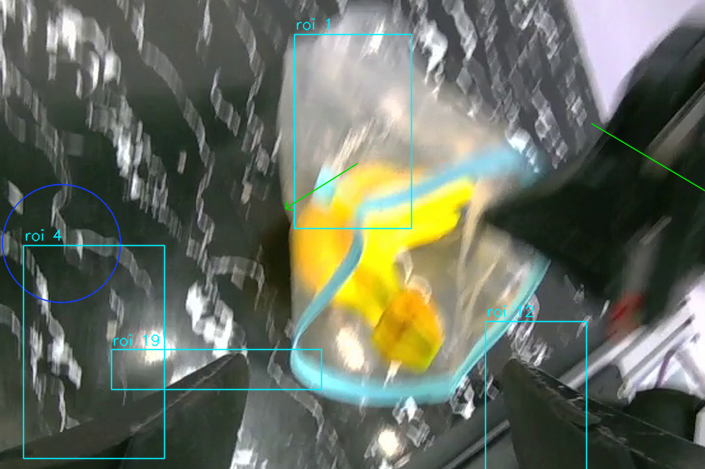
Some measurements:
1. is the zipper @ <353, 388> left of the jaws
yes
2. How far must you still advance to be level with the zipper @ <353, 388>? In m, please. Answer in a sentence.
To be level with the zipper @ <353, 388>, the gripper must still advance 0.094 m.
